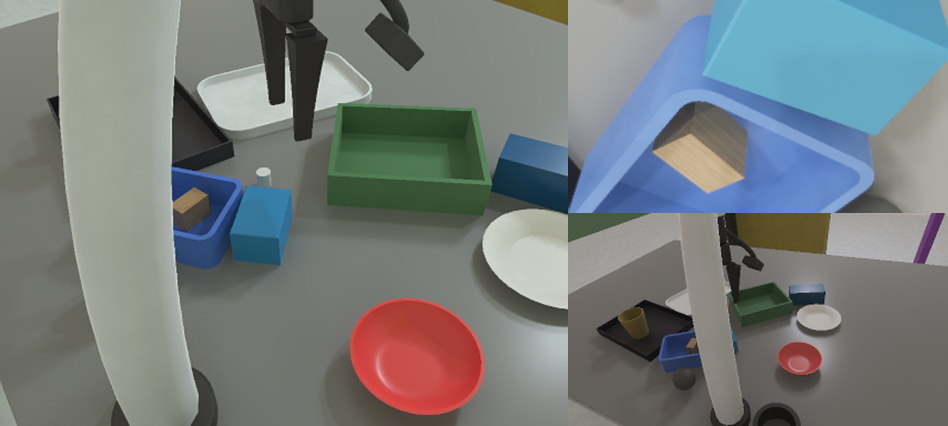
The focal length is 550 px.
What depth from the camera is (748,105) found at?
225mm

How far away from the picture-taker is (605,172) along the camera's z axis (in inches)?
10.40

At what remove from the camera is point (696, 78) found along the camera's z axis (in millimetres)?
222

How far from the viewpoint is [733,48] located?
0.204 meters

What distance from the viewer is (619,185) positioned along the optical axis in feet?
1.112

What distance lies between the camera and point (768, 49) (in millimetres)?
204

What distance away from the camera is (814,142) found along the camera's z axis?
239mm

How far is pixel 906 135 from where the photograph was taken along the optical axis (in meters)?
0.305
